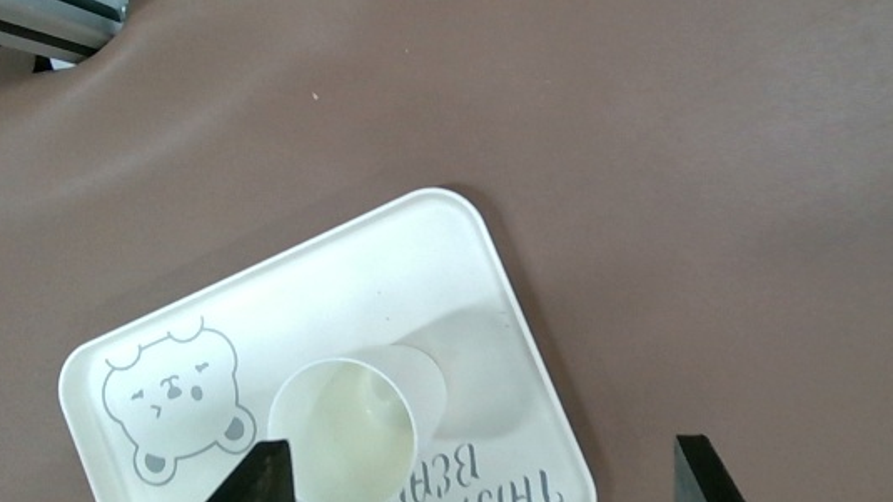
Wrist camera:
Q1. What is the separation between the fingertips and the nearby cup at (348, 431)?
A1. 25.3 centimetres

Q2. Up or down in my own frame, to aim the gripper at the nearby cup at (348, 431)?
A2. down

